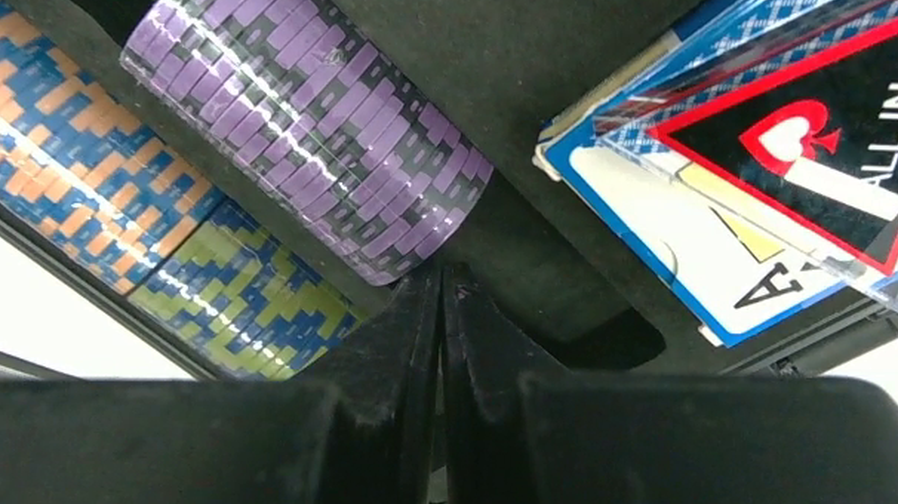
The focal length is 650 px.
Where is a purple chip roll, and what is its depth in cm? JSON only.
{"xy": [249, 51], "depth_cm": 11.6}
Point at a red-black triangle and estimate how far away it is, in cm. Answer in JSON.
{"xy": [869, 98], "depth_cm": 10.4}
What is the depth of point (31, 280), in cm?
24.0
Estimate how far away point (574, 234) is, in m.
0.142
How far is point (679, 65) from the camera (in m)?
0.112
